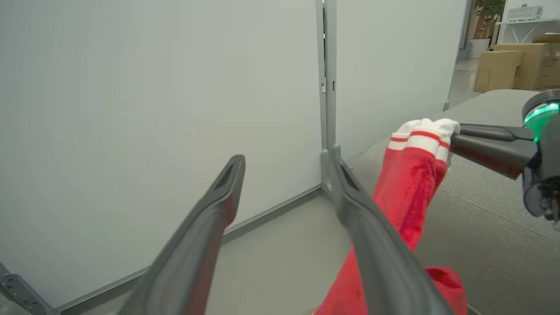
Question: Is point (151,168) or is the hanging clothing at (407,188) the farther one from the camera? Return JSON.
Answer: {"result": "point (151,168)"}

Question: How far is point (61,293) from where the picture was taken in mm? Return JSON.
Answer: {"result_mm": 524}

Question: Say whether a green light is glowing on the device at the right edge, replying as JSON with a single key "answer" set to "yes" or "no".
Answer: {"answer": "yes"}

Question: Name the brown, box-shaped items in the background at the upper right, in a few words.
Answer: cardboard boxes

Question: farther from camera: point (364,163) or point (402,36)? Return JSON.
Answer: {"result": "point (402,36)"}

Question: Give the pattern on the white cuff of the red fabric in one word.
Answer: stripes

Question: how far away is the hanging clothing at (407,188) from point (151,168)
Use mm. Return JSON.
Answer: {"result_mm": 591}

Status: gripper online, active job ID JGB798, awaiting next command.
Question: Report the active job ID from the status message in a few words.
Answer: JGB798

